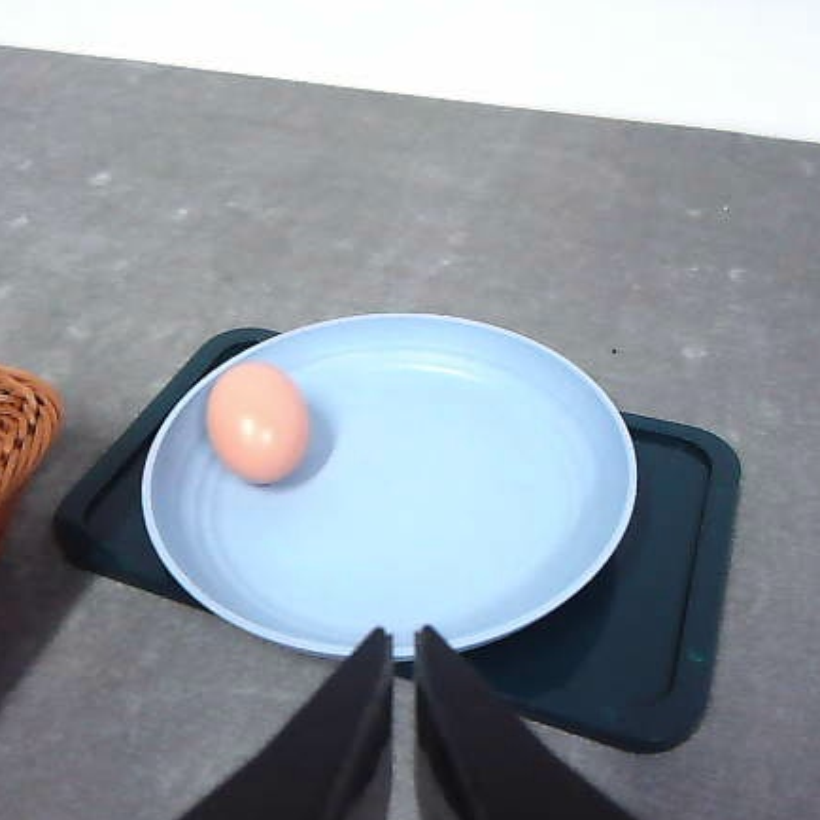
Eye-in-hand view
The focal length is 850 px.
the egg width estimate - 42 millimeters
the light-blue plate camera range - 369 millimeters
